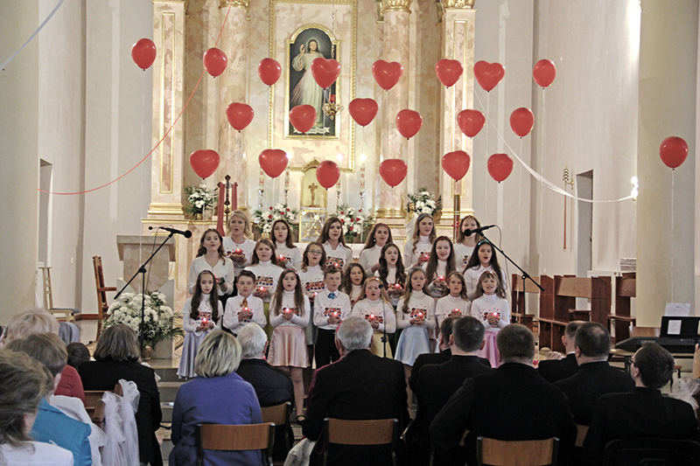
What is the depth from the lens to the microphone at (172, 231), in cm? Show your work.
Opposite edges: (148, 228), (191, 235)
Physical size parallel to the image plane ≈ 40.1 cm
Size in the image = √((191 − 148)² + (235 − 228)²) = 44 px
Focal length ≈ 780 px
Depth = focal length × physical size / size in the image = 780 × 40.1 / 44 = 710.9 cm
